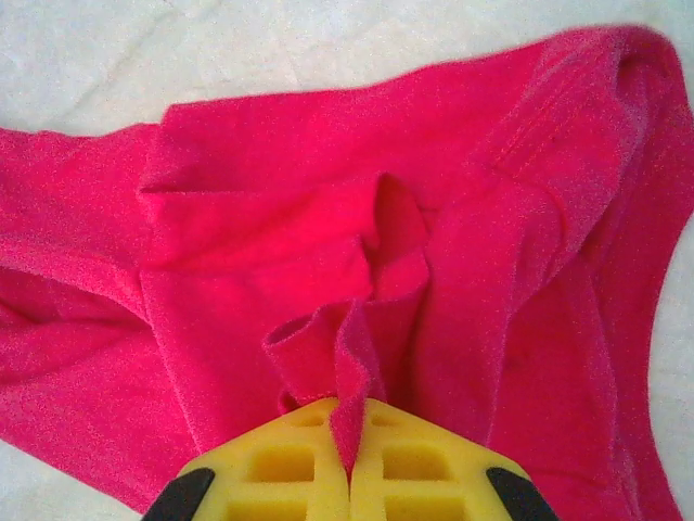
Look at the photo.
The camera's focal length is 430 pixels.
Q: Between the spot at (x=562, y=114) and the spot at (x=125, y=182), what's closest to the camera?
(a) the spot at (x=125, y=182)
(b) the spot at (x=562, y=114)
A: (b) the spot at (x=562, y=114)
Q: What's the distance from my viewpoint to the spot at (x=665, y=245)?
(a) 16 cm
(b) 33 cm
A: (a) 16 cm
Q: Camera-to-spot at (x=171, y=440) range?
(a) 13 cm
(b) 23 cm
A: (b) 23 cm
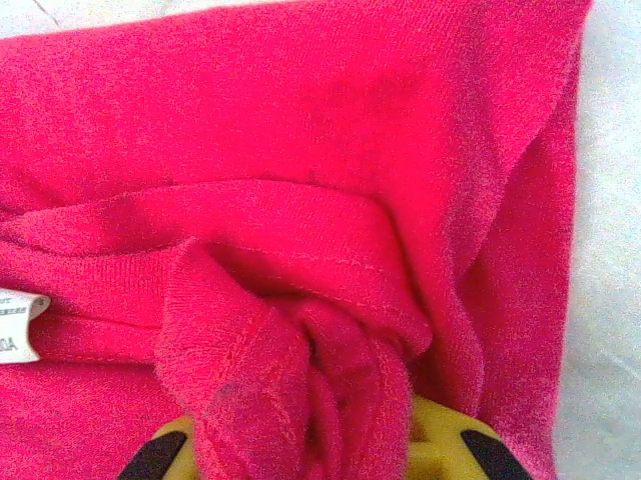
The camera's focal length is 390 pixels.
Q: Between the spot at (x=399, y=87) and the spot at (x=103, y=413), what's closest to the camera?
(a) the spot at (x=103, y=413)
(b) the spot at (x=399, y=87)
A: (b) the spot at (x=399, y=87)
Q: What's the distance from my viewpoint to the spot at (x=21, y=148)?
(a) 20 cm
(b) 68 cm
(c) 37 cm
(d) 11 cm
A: (d) 11 cm
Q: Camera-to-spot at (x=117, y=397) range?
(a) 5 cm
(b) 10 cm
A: (b) 10 cm
